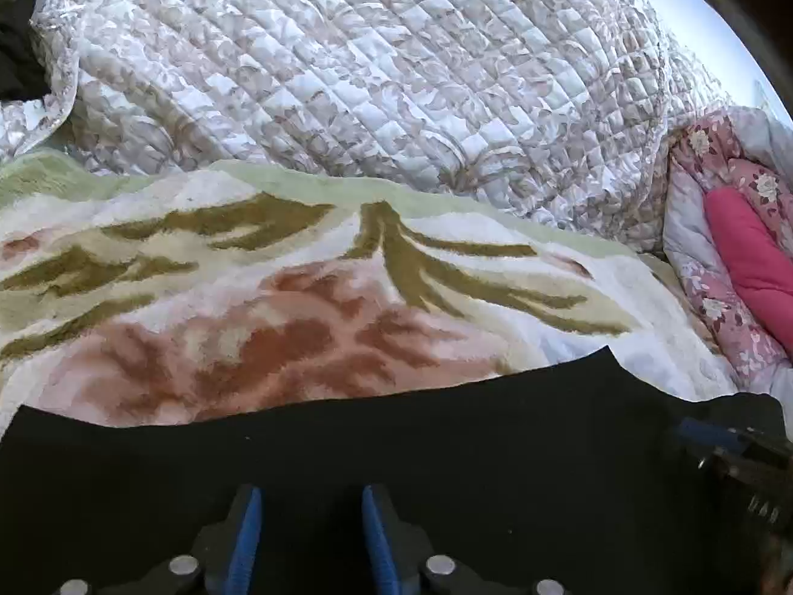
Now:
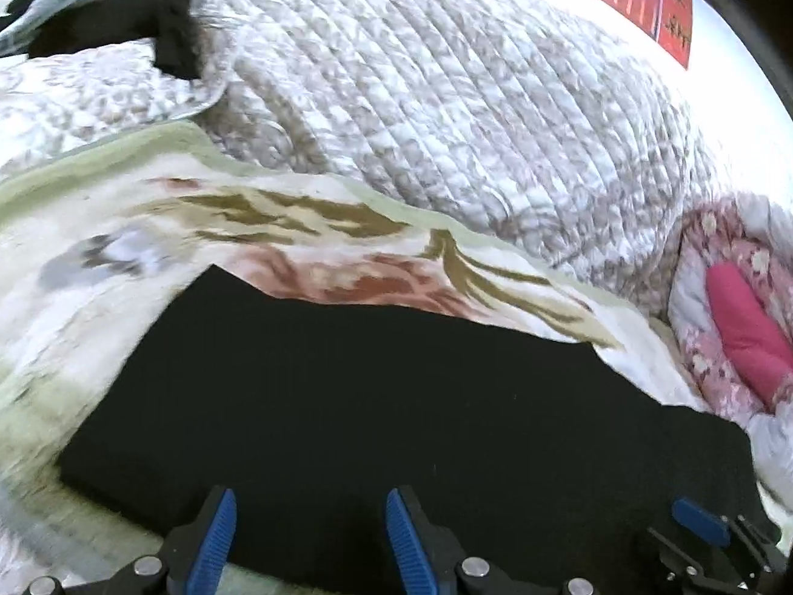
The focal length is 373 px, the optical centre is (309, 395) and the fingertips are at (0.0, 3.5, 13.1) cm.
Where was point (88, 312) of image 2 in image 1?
out of view
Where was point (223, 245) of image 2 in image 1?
[40, 359]
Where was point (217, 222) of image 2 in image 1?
[46, 307]
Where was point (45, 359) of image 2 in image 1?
out of view
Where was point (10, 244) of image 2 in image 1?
out of view
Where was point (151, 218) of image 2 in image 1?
out of view
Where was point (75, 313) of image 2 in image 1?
out of view
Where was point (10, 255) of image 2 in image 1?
out of view
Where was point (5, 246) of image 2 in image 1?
out of view
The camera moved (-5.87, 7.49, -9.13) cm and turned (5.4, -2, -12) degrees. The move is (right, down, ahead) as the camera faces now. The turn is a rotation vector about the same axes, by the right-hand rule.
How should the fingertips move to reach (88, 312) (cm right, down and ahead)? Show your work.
Match in image 1: out of view, so can't triangulate
Depth by eye ~ 16.1 cm
Right of the camera ~ -11.1 cm
Down from the camera ~ -4.2 cm
Offset = (right, down, depth) - fingertips = (-11.1, -4.2, 16.1) - (0.0, 3.5, 13.1) = (-11.1, -7.7, 3.0) cm
Between the fingers? no
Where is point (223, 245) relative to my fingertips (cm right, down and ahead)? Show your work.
Match in image 1: (40, 359)
Lens distortion: too large to triangulate
Depth by eye ~ 24.2 cm
Right of the camera ~ -6.0 cm
Down from the camera ~ -10.5 cm
Offset = (right, down, depth) - fingertips = (-6.0, -10.5, 24.2) - (0.0, 3.5, 13.1) = (-6.0, -14.0, 11.1) cm
Between the fingers? no
